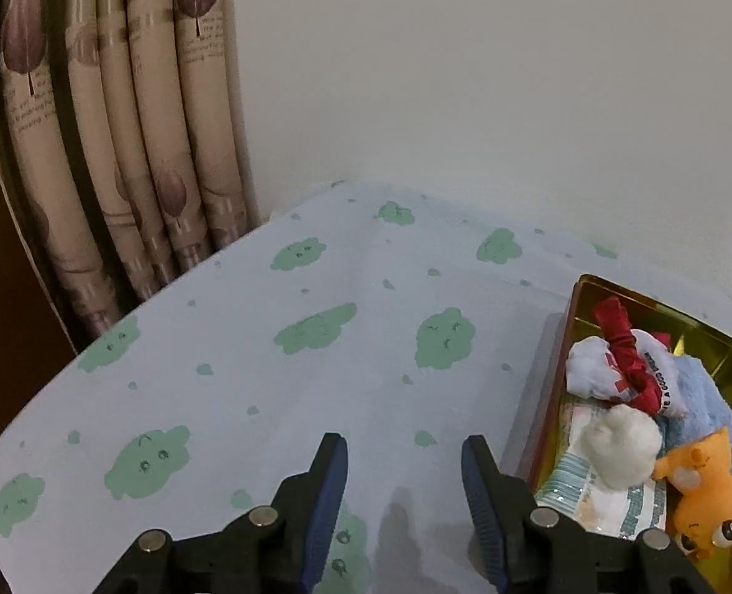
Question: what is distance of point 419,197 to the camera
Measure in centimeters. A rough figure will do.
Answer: 48 cm

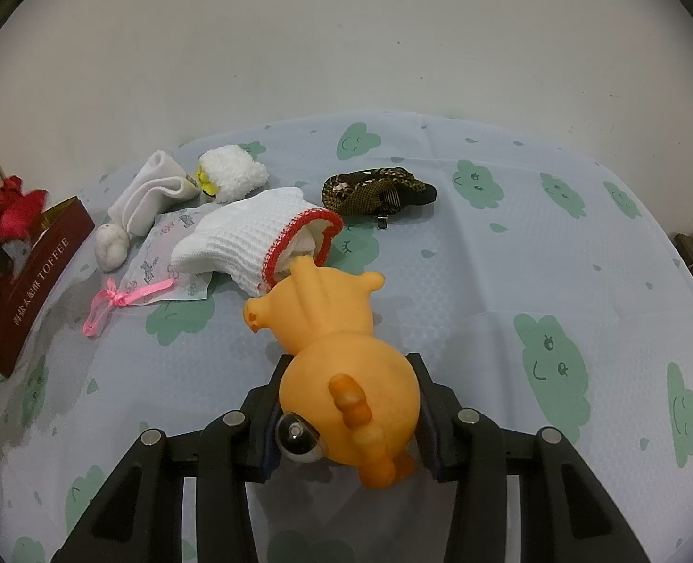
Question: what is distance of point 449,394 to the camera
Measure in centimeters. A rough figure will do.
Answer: 9 cm

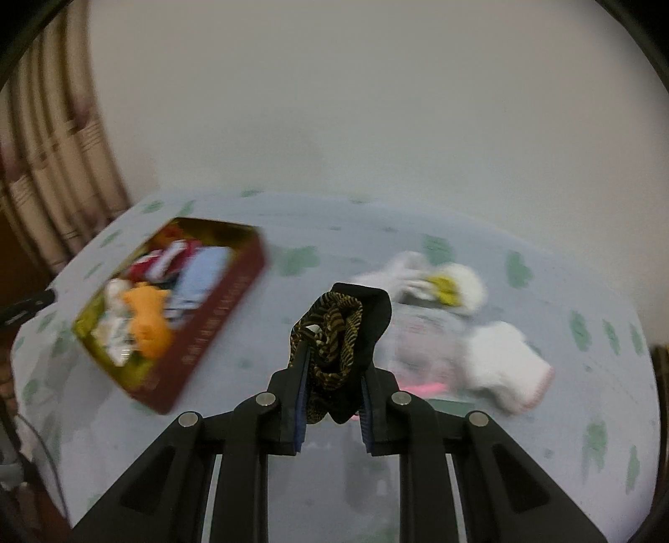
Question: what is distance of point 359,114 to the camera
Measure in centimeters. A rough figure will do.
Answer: 31 cm

